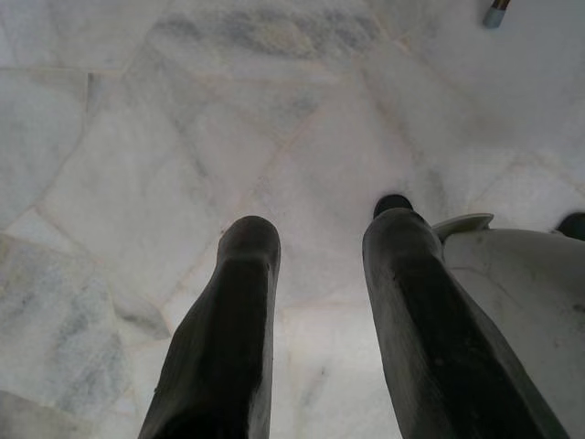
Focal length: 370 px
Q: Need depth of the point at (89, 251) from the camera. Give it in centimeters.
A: 65.9 cm from the camera.
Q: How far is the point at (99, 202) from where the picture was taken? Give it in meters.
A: Around 0.648 m.
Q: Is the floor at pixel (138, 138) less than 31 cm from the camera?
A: no
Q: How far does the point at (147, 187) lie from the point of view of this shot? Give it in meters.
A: 0.633 m, roughly.
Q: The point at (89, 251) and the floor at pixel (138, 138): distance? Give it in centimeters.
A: Around 22.0 cm.
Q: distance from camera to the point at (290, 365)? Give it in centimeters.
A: That's 63.5 cm.
